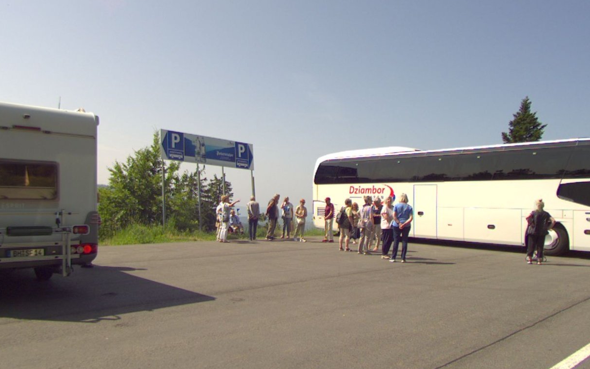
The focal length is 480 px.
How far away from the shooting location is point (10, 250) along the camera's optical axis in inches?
262

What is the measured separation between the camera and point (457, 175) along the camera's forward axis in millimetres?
17363

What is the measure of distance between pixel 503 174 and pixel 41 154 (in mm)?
13796

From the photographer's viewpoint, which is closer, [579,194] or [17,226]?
[17,226]

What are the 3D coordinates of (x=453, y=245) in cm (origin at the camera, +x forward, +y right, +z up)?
(1715, 539, -204)

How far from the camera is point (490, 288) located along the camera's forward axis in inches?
347

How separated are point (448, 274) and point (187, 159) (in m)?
13.3

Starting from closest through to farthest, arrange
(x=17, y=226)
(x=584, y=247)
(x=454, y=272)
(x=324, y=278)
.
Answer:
(x=17, y=226) < (x=324, y=278) < (x=454, y=272) < (x=584, y=247)

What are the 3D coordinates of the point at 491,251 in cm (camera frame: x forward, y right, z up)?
(1541, 596, -197)

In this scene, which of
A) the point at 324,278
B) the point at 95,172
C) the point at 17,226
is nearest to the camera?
the point at 17,226

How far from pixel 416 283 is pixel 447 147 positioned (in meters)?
9.60

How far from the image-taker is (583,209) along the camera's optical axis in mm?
14481

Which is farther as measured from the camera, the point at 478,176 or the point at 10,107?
the point at 478,176

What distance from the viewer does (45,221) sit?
23.0 ft

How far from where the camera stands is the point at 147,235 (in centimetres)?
1755

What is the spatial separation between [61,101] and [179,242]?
30.3 feet

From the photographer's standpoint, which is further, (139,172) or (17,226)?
(139,172)

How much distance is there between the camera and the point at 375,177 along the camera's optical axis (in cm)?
1977

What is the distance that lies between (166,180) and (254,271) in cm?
1380

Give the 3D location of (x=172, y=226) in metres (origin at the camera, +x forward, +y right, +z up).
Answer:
(21.77, -5.61, -1.85)

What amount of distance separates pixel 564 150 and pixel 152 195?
16088mm

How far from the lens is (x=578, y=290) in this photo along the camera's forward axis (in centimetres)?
876

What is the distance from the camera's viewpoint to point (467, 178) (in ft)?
55.7
